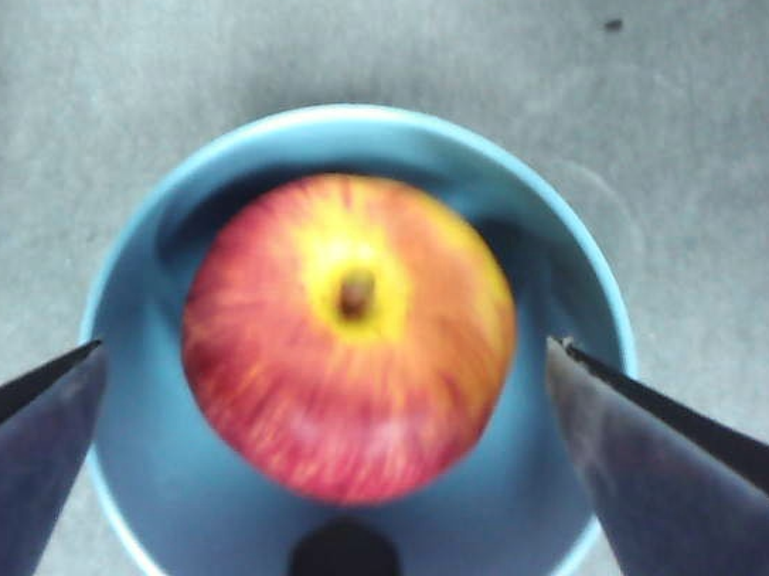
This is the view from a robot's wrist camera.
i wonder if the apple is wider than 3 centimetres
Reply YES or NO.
YES.
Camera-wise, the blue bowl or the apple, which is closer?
The apple.
